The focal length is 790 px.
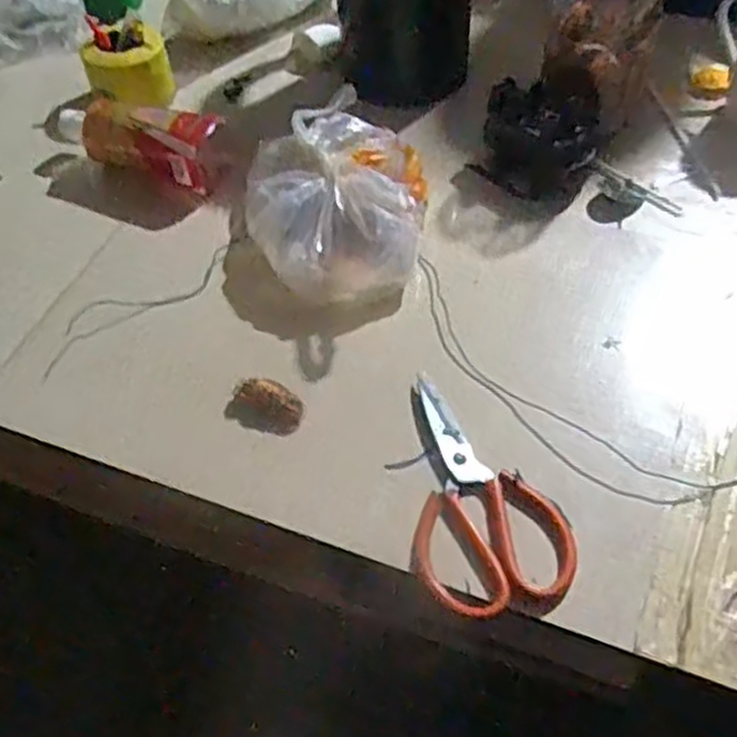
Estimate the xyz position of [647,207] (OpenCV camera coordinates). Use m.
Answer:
(0.261, -0.151, 0.735)

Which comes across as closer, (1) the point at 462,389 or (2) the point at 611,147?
(1) the point at 462,389

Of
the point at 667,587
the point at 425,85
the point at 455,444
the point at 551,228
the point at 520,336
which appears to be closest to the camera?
the point at 667,587

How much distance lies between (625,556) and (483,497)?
0.104 meters

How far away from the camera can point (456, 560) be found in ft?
1.784

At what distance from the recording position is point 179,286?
711mm

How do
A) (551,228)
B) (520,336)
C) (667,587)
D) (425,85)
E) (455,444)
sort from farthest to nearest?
(425,85)
(551,228)
(520,336)
(455,444)
(667,587)

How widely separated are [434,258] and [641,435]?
0.242 meters

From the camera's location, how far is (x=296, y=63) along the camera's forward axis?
913 millimetres

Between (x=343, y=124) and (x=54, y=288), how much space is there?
302 mm

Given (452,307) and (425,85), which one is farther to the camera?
(425,85)

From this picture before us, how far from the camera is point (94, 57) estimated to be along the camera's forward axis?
0.825m

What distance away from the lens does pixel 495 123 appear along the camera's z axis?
2.518ft

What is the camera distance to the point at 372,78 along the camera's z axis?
0.874 meters

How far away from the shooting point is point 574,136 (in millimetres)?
740

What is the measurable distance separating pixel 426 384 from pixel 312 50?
472 mm

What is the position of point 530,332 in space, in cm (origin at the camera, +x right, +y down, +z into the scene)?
(13.6, -3.0, 66.0)

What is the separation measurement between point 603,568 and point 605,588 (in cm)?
1.4

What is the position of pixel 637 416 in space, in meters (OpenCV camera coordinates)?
(0.206, 0.037, 0.603)

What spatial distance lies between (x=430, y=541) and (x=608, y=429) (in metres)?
0.165

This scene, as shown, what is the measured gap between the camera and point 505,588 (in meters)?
0.526

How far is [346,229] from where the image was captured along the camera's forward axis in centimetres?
66.3
